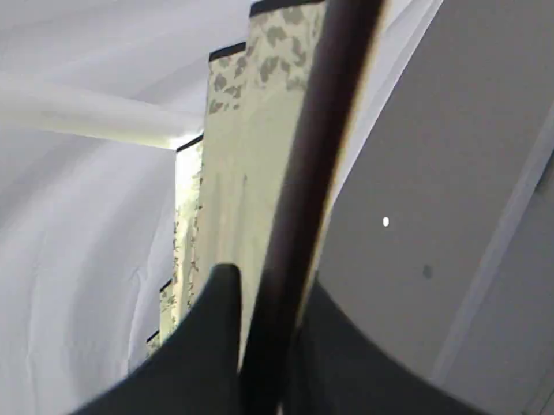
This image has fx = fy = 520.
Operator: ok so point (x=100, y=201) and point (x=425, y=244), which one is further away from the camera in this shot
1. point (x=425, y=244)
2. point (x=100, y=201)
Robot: 1. point (x=425, y=244)
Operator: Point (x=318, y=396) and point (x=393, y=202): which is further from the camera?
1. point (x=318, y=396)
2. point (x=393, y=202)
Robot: 2. point (x=393, y=202)
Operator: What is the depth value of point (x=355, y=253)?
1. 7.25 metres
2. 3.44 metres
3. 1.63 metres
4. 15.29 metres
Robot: 2. 3.44 metres
